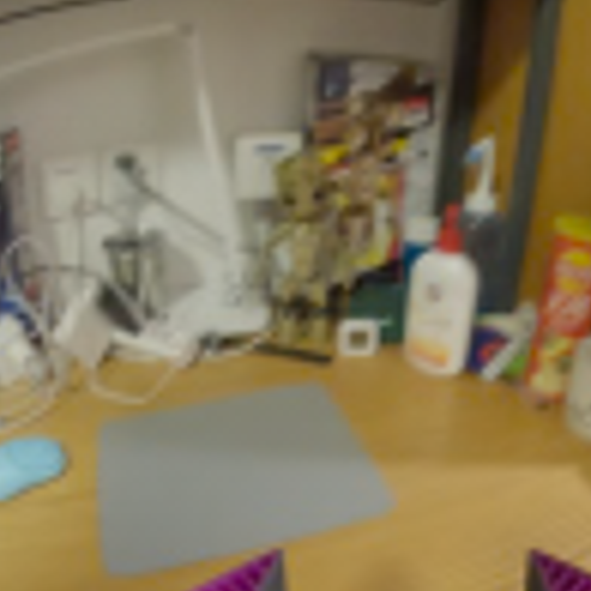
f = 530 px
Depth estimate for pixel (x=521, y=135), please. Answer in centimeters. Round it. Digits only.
62
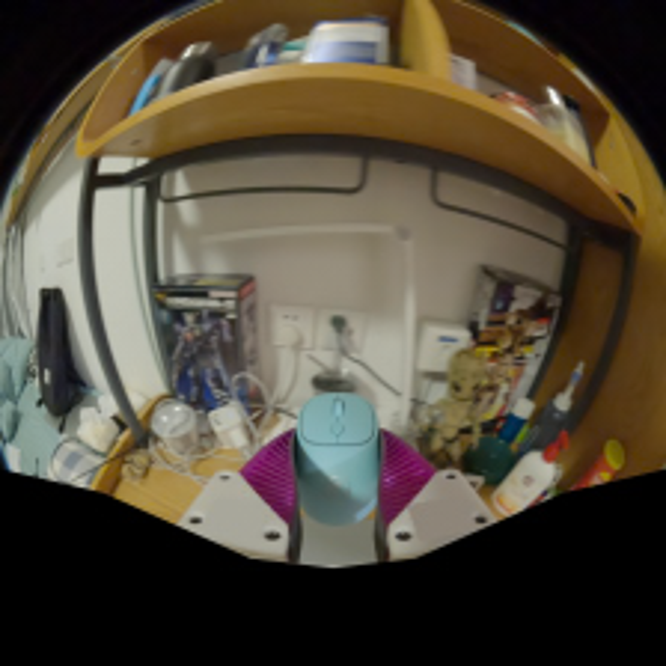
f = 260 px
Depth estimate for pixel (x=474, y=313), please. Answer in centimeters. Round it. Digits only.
44
